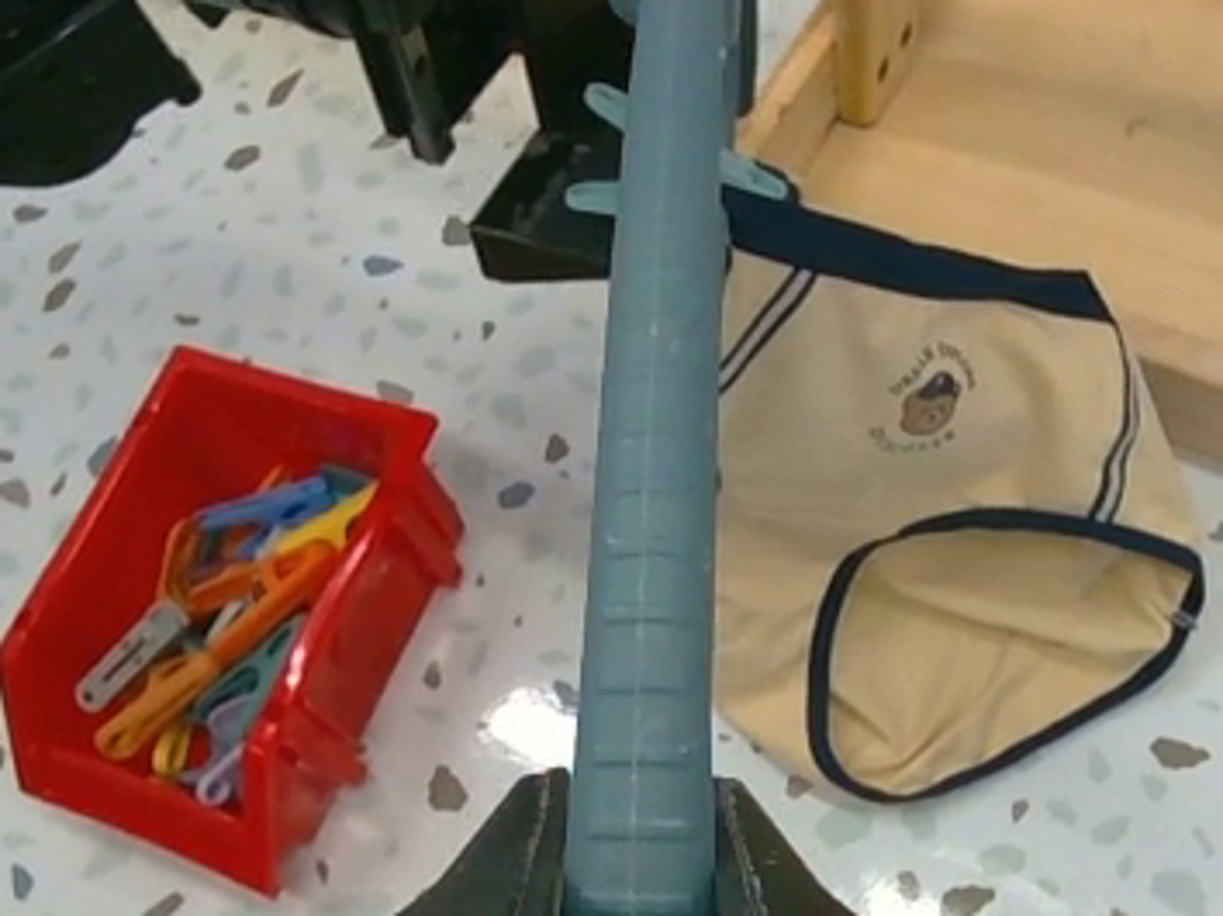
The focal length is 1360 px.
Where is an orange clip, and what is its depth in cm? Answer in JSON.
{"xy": [288, 585], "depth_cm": 50.4}
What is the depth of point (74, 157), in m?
0.388
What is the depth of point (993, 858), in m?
0.478
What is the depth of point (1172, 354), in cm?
48.2
